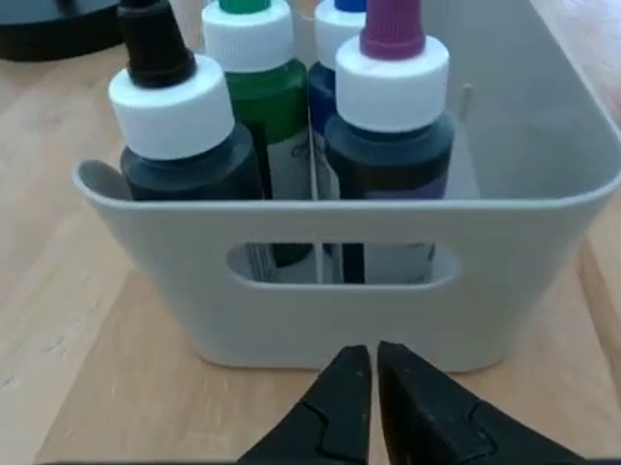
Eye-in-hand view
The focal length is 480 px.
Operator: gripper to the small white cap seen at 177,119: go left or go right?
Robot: Left.
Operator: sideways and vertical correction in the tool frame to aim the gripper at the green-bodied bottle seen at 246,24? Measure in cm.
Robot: Left: 3 centimetres, then up: 8 centimetres.
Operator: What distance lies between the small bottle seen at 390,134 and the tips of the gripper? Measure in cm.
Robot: About 6 centimetres.
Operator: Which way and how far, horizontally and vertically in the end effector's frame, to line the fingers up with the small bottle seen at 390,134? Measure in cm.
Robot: Right: 1 centimetre, then up: 5 centimetres.
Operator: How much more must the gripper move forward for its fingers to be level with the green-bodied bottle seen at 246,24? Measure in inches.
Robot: About 2 inches.
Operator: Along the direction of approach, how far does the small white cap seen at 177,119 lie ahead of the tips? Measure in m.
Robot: About 0.03 metres.
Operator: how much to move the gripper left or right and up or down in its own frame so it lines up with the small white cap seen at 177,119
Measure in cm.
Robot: Left: 5 centimetres, then up: 5 centimetres.
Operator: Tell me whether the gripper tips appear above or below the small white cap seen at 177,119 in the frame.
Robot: In the frame, the gripper tips are below the small white cap seen at 177,119.
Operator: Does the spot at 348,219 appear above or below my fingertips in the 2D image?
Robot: The spot at 348,219 appears above the fingertips in the 2D image.
